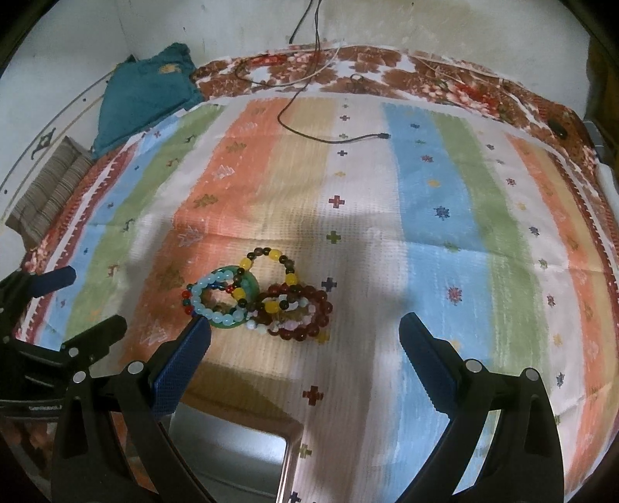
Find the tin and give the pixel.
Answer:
(232, 457)

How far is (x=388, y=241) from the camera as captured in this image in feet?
0.84

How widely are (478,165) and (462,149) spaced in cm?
4.7

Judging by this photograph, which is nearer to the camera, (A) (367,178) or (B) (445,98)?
(A) (367,178)

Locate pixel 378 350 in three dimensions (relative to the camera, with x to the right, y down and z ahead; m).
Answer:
(0.065, 0.091, 0.204)

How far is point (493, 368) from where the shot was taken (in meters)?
0.17

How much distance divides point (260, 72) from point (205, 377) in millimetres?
791

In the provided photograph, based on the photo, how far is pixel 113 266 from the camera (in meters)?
0.28

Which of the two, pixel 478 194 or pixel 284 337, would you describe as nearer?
pixel 284 337

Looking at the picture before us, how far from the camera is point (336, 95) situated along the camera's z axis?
474mm

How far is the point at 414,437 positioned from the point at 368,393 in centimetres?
6.7

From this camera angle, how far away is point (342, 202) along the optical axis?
29.7cm

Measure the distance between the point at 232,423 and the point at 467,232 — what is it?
1.051 ft

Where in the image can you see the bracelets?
[263,296]

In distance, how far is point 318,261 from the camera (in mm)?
260

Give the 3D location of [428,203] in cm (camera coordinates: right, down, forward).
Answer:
(16.1, -6.6, 28.5)

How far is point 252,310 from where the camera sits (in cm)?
22.1

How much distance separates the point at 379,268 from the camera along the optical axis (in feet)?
0.80

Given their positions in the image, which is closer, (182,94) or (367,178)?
(367,178)
